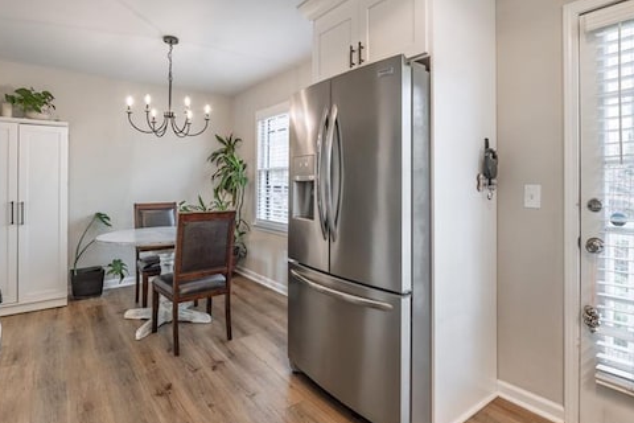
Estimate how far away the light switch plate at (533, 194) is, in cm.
198.5
